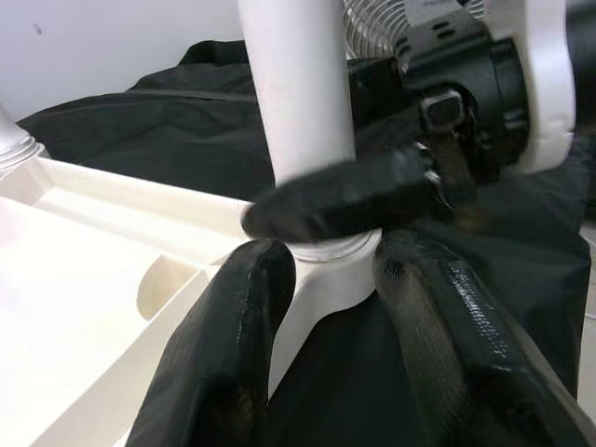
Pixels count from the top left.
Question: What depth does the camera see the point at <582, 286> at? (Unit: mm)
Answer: 211 millimetres

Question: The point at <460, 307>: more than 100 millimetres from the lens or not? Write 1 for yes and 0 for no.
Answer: 0

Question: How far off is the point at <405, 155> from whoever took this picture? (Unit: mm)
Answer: 116 millimetres

